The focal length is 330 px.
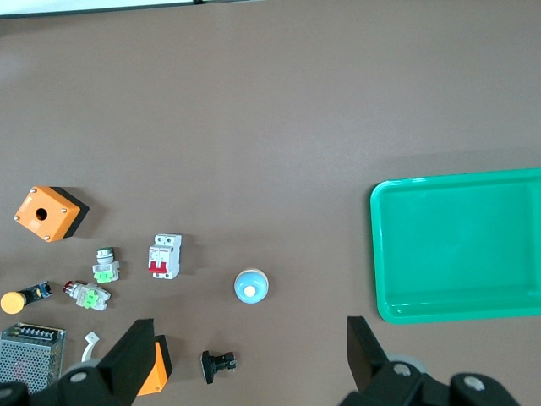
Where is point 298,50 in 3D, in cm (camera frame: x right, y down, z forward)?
(4.9, -28.6, 60.4)

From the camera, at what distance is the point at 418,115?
1.974 feet

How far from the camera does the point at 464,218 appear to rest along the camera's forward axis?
606mm

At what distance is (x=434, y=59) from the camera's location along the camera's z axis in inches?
23.46

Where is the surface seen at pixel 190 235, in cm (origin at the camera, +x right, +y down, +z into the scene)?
(-15.7, 6.0, 62.7)

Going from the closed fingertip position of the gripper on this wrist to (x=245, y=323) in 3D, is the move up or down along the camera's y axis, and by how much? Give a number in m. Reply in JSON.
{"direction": "down", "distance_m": 0.171}

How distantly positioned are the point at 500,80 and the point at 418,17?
0.189m

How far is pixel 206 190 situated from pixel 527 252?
611 millimetres

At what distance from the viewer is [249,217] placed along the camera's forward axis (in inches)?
24.46

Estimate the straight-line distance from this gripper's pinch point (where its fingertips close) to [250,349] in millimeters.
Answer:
521

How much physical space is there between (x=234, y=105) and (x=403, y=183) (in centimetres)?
34.3

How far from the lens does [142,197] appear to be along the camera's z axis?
62.7 centimetres

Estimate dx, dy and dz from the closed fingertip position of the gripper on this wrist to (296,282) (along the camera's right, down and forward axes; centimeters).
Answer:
(5.6, 8.8, 46.0)

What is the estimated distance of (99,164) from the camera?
62.7 centimetres

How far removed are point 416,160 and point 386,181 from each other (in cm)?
7.4

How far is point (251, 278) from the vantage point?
0.595 m

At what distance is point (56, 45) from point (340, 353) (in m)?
0.803

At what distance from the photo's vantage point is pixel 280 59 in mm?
606

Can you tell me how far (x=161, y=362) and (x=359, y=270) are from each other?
0.405m

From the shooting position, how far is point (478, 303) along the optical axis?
0.606m

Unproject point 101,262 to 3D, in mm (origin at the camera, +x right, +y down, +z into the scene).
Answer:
(-318, 109, 606)

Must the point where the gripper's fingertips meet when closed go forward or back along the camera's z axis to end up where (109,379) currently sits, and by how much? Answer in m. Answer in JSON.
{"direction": "back", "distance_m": 0.053}
